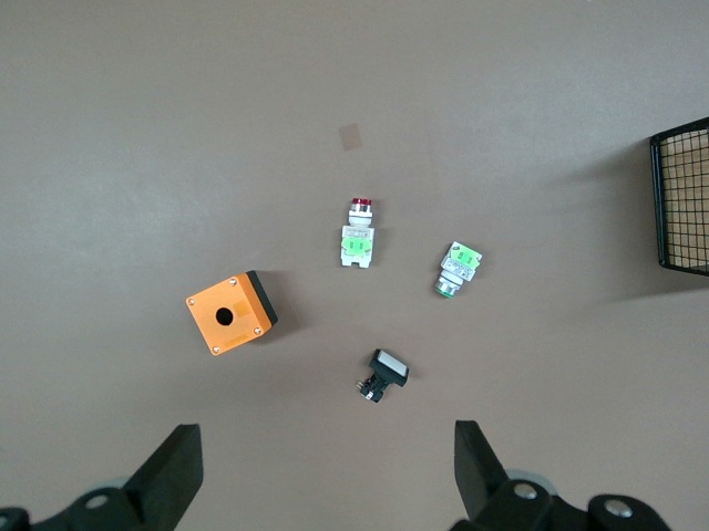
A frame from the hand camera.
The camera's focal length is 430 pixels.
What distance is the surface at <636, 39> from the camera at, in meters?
0.483 m.
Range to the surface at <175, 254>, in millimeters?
568 mm.
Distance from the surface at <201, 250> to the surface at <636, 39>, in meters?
0.579 m.
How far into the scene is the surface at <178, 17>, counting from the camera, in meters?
0.527 m.
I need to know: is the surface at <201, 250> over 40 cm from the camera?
Yes.
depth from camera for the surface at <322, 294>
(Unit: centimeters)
55.7 cm.
